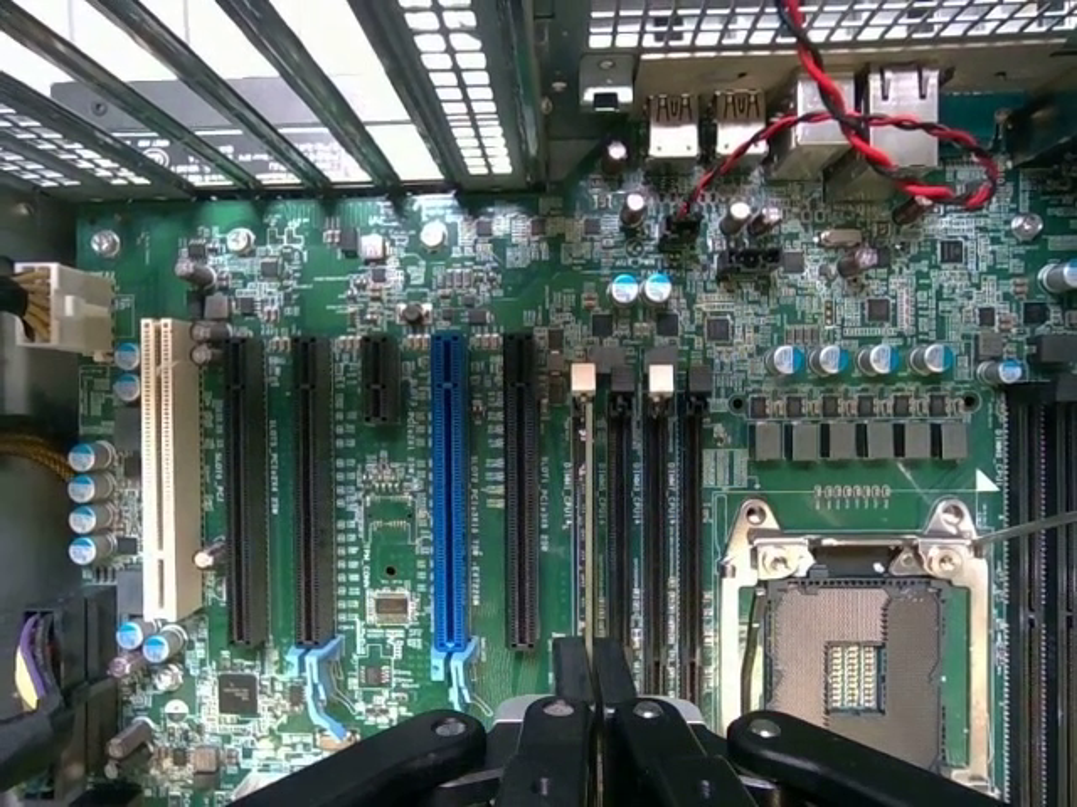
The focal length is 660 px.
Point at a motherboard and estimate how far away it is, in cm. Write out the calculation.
Position in the image: (421, 437)
Edges: (73, 484), (1049, 469)
Apparent size = sqrt((1049 - 73)^2 + (484 - 469)^2) = 976 px
Physical size: about 28.3 cm
Distance = focal length * physical size / apparent size = 660 * 28.3 / 976 = 19.1 cm
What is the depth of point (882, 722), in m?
0.190
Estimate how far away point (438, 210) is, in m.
0.197
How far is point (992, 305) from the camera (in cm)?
18.9
